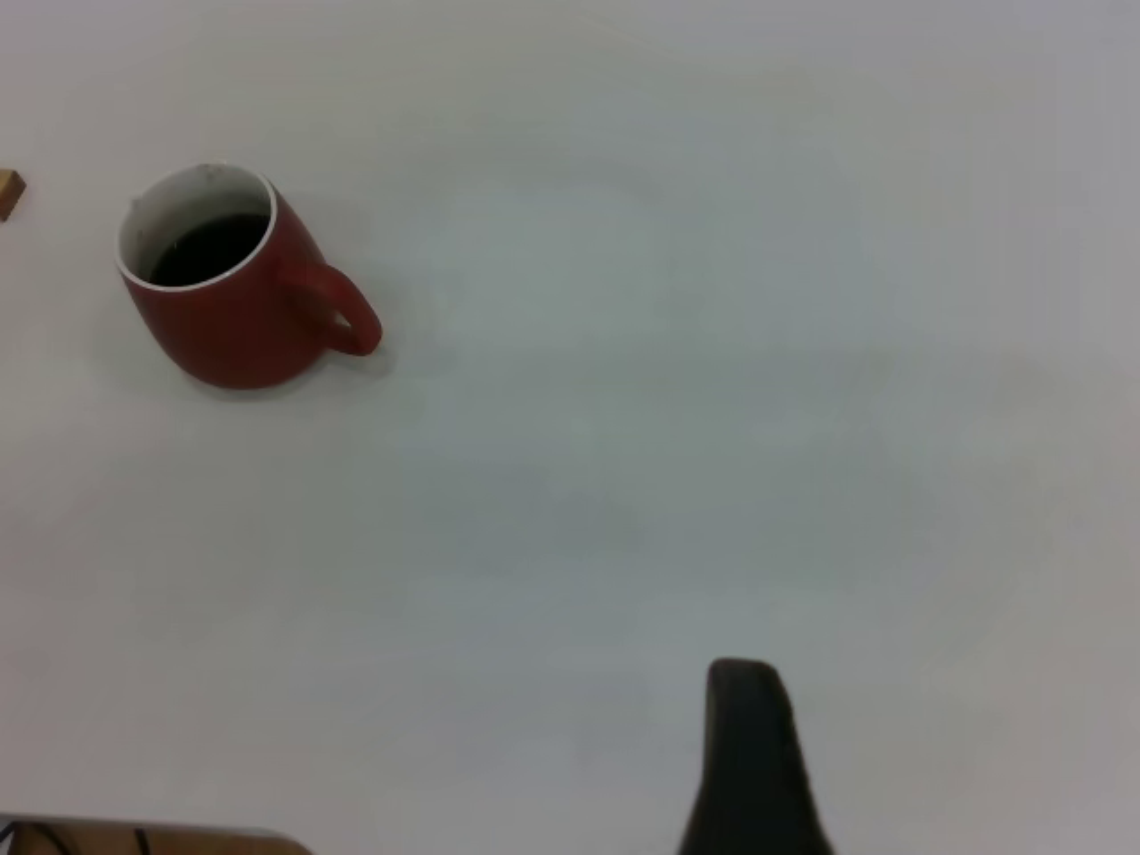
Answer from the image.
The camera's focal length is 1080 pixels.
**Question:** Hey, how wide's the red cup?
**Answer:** 11.4 cm

